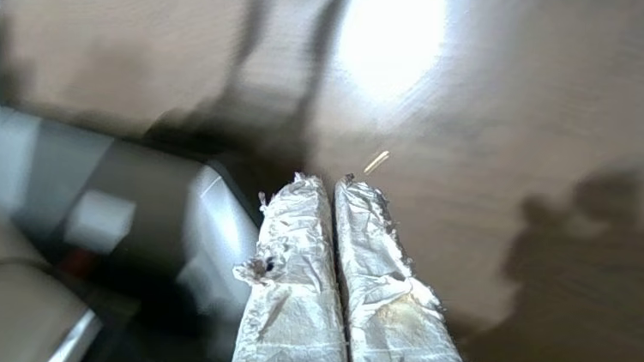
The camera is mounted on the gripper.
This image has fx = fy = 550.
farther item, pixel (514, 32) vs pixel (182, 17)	pixel (182, 17)
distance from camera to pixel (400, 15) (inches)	25.6
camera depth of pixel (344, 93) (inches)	26.7
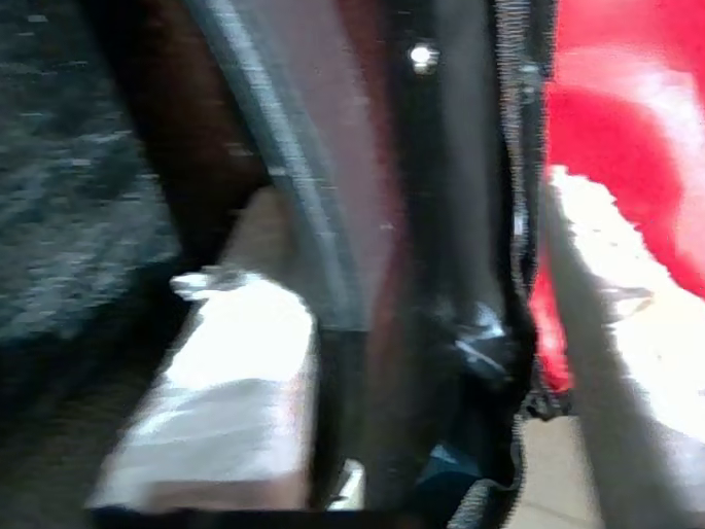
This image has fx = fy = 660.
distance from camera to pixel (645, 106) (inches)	7.7
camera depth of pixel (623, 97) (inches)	7.7
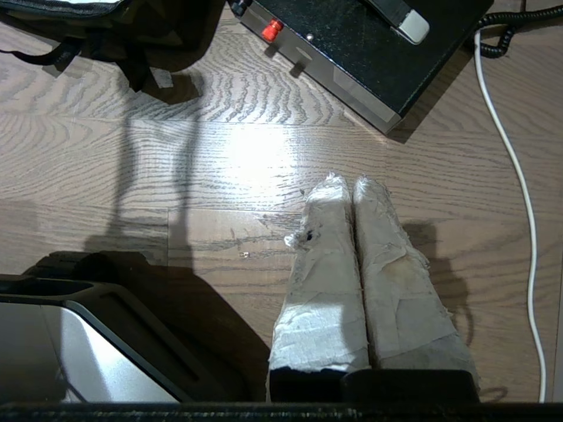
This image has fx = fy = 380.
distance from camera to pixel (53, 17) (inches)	17.5
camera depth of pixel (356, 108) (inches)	20.7
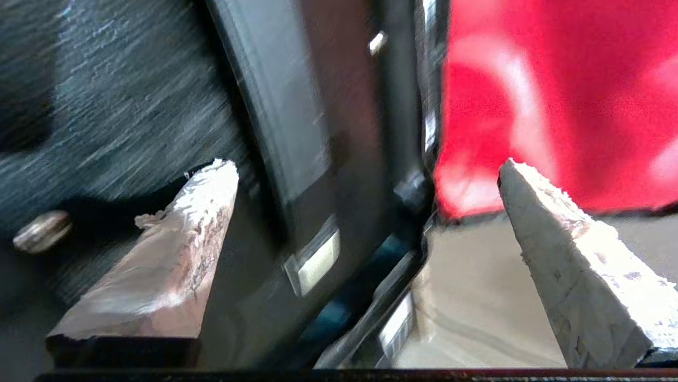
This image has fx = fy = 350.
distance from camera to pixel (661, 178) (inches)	9.0
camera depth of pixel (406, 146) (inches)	8.8
